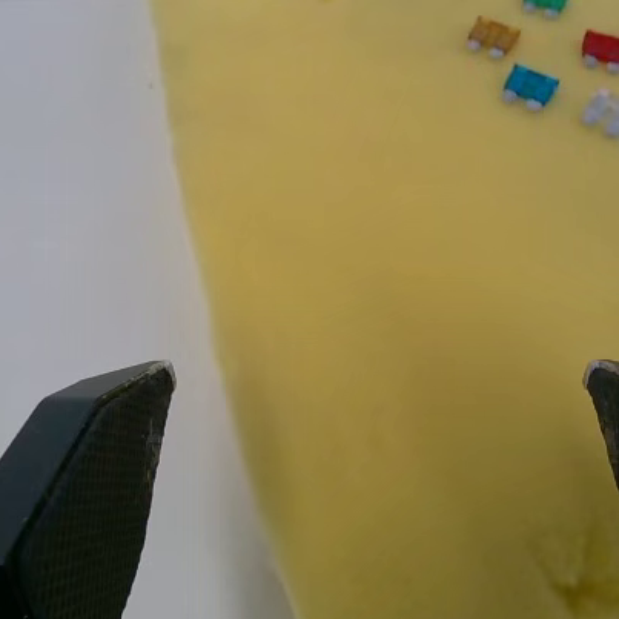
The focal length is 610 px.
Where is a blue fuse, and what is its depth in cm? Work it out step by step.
Position in the image: (527, 85)
Edge pixels: (507, 81), (552, 97)
Apparent size = sqrt((552 - 507)^2 + (97 - 81)^2) = 48 px
Real size ≈ 1.6 cm
Depth = focal length * real size / apparent size = 610 * 1.6 / 48 = 20.3 cm
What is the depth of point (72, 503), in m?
0.064
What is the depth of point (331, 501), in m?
0.111
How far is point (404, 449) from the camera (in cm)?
11.4
